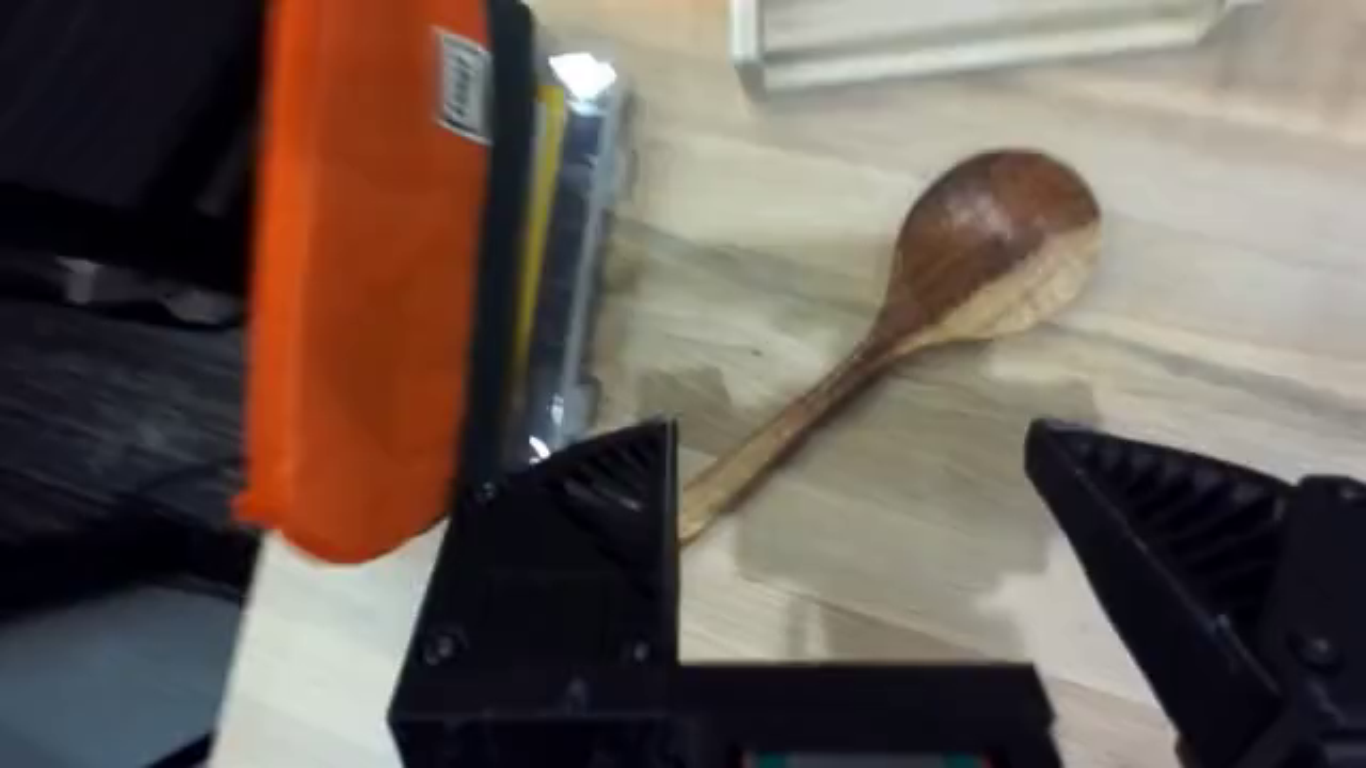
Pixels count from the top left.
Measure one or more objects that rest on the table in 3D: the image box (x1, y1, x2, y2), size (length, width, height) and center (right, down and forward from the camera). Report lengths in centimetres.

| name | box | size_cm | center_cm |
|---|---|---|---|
| wooden spoon | [679, 151, 1101, 544] | [20.7, 6.7, 1.7] | [7.1, -1.7, 32.3] |

